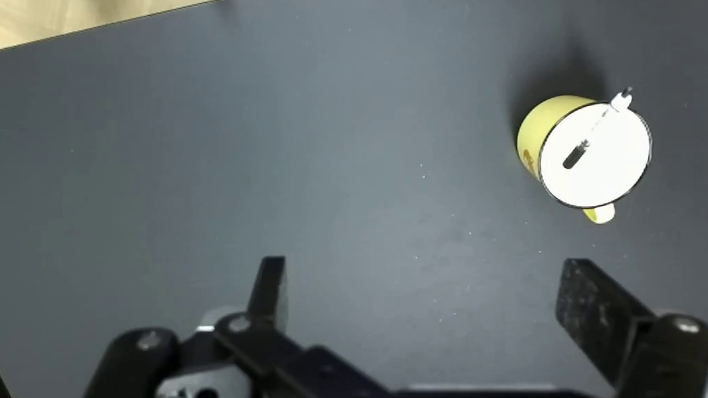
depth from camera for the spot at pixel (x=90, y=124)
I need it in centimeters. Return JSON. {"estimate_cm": 53.3}
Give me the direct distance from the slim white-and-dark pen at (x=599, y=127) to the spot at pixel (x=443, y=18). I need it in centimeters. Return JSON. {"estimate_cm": 17.6}
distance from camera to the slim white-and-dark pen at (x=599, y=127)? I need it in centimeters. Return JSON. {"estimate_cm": 44.9}
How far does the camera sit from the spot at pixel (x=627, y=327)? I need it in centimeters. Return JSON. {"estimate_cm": 12.7}
